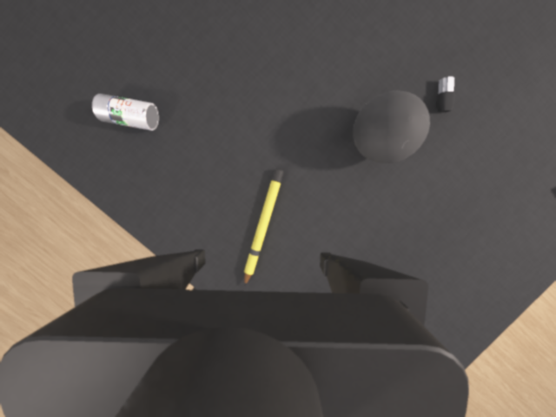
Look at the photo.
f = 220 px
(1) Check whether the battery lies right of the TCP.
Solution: no
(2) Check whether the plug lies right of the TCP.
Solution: yes
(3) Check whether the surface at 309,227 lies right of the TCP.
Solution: yes
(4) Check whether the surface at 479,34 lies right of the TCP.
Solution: yes
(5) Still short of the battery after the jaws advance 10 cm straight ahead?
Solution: no
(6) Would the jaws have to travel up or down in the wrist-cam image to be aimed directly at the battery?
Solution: up
